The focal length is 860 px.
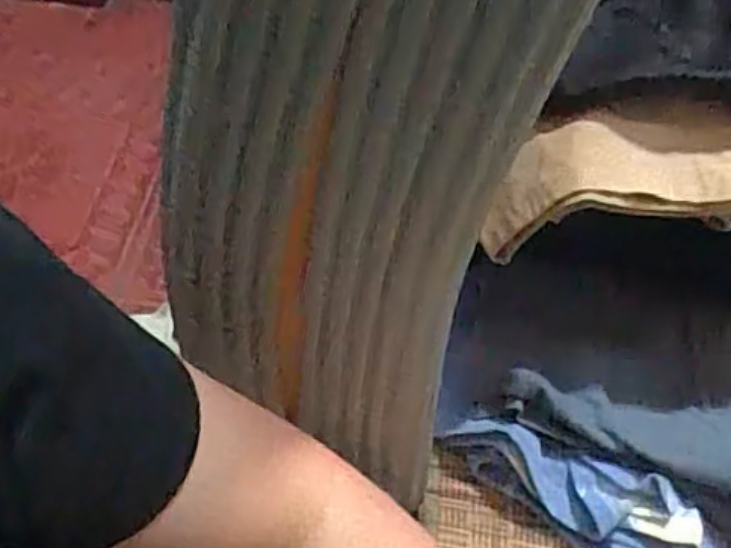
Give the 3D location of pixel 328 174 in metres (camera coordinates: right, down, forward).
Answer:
(-0.015, -0.043, 0.385)

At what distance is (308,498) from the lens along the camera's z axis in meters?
0.32

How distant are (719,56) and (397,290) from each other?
0.878ft

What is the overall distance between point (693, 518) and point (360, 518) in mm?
302

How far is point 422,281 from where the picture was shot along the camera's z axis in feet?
1.33

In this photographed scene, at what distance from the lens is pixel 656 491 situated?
0.53m

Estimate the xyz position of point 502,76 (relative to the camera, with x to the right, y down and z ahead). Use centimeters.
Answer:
(4.7, -6.6, 29.3)

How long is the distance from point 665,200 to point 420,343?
0.605 ft

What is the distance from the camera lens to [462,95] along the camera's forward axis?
1.029 ft

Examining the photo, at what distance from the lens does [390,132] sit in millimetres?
350

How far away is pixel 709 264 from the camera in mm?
619

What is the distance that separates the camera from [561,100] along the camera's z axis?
519 mm

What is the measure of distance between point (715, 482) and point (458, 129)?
0.33 m

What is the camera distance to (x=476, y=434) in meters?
0.56

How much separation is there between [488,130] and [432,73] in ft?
0.10

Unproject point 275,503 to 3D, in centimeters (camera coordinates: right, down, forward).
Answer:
(-3.2, 8.4, 30.8)

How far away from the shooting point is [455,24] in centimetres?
28.1
